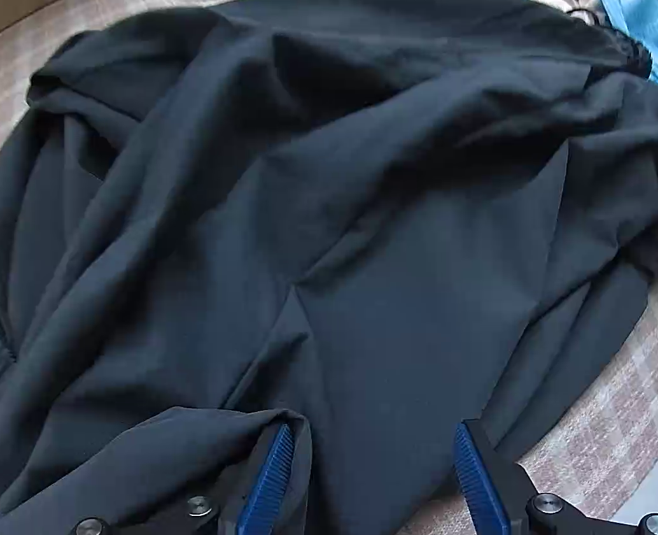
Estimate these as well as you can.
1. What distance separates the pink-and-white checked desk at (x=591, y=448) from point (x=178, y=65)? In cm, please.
29.3 centimeters
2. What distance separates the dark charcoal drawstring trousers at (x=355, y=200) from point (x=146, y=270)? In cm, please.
8.2 centimeters
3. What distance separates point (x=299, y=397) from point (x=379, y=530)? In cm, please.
5.6 centimeters
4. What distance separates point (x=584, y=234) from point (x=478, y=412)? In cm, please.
11.7 centimeters
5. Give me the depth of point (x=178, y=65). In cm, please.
16.6 centimeters
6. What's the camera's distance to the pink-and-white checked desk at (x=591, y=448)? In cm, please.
16.3 centimeters
